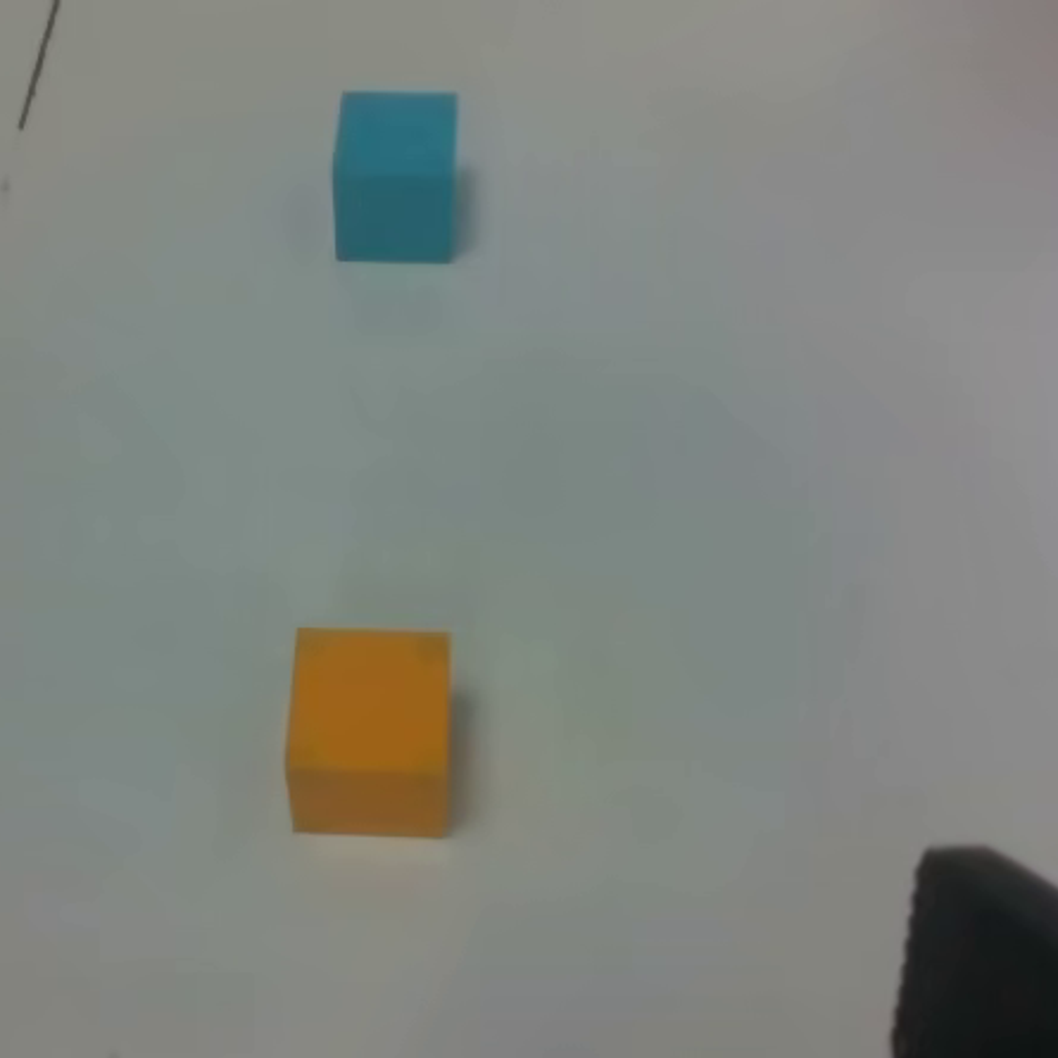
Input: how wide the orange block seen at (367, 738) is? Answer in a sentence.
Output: The physical width of the orange block seen at (367, 738) comes out to 3.9 cm.
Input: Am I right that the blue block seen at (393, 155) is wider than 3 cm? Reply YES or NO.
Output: YES
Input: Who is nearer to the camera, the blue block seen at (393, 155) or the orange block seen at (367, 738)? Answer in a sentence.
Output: Between the orange block seen at (367, 738) and the blue block seen at (393, 155), the nearer to the camera turns out to be the orange block.
